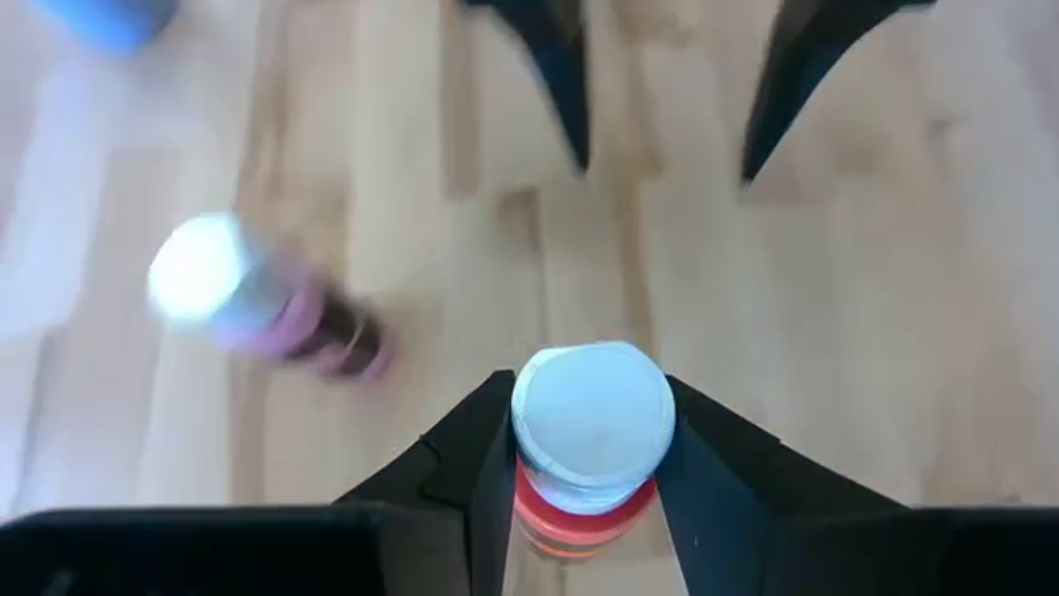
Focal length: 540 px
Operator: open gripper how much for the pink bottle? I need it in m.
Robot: I'd put it at 0.030 m.
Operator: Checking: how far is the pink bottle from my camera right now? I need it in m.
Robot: 0.134 m.
